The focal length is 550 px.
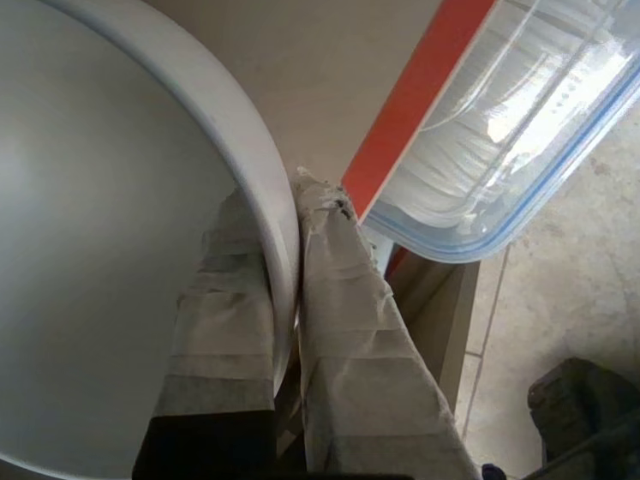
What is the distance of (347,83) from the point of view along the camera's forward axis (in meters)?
0.120

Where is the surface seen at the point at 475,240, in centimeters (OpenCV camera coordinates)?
(9.0, 0.0, 34.1)

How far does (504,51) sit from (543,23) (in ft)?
0.069

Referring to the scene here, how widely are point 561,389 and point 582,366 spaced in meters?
0.056

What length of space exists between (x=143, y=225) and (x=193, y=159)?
0.085 feet

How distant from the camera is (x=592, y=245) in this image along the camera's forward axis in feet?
2.059

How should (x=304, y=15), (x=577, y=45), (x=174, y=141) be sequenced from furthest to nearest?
(x=577, y=45) > (x=174, y=141) > (x=304, y=15)

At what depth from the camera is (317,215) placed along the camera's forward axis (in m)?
0.108

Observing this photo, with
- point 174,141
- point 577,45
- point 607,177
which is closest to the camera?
point 174,141

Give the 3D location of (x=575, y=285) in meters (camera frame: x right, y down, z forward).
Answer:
(0.276, 0.050, 0.652)

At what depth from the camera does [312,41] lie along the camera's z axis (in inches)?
4.56

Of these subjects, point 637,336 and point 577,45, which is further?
point 637,336

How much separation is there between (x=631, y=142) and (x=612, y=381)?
0.873 ft

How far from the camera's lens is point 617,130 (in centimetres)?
57.4

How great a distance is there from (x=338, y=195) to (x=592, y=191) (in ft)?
1.841

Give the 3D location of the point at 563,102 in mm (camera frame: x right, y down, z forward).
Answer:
(119, -68, 291)

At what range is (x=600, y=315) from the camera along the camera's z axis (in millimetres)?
658

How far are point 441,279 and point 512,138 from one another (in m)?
0.311

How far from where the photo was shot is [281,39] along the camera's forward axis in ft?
0.382

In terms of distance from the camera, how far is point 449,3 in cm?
11.2

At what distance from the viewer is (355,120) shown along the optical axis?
12.5 cm

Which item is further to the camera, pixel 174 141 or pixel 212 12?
pixel 174 141

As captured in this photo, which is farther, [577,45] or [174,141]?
[577,45]
